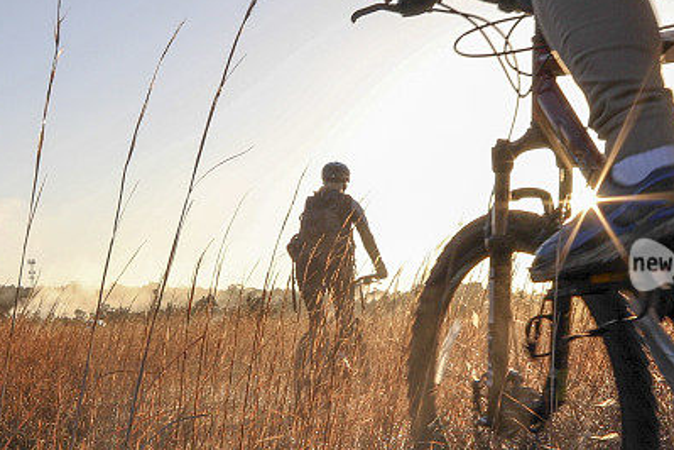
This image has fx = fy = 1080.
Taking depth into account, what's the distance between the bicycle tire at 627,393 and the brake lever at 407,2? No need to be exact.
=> 2 ft.
